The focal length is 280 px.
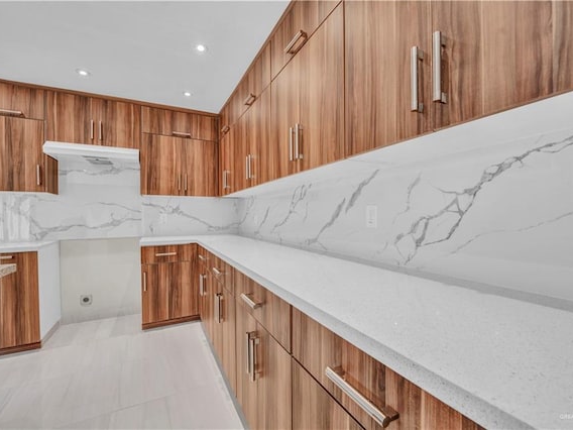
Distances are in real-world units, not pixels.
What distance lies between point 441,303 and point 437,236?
403 mm

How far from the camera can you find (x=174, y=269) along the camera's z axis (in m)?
2.94

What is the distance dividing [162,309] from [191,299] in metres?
0.28

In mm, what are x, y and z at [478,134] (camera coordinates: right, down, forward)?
(570, -237, 816)

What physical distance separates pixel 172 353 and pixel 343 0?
2662 mm

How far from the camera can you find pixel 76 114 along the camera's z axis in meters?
2.75

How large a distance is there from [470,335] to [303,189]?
1.59 m

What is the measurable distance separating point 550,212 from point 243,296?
120 cm

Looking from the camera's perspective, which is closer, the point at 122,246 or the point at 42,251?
the point at 42,251

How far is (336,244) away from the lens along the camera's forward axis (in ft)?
5.54

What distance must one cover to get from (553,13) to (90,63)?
2.74 meters

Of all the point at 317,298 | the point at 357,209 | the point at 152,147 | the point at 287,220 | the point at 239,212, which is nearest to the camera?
the point at 317,298

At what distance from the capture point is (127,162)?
295 centimetres

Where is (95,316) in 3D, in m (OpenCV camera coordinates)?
(-2.08, 1.11, 3.13)

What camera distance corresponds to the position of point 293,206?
221cm

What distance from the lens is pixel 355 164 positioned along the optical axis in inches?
50.1

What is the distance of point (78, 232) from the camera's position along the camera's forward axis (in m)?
3.07

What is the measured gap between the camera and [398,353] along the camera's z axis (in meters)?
0.49

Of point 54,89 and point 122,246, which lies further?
point 122,246

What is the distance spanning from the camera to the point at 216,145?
336 cm

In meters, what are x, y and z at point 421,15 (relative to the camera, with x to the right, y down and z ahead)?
(0.39, -0.58, 0.80)

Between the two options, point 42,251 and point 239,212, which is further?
point 239,212

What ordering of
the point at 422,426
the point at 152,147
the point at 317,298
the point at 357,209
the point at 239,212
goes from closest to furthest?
the point at 422,426 → the point at 317,298 → the point at 357,209 → the point at 152,147 → the point at 239,212
